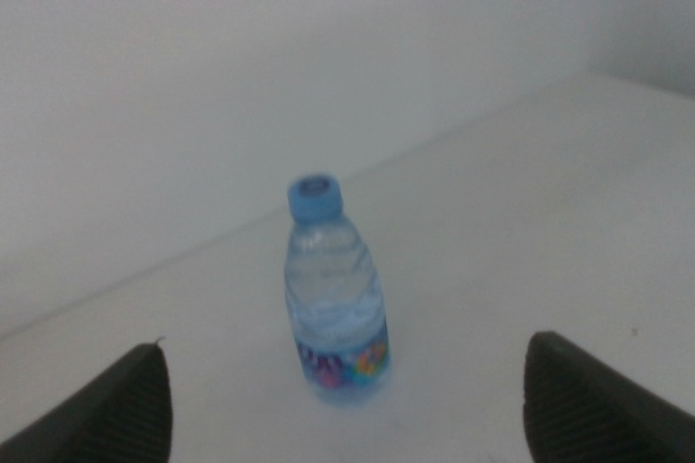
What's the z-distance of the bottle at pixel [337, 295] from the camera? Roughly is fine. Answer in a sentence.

The camera is separated from the bottle at pixel [337, 295] by 0.36 m.

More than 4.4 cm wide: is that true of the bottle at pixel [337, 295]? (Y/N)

Y

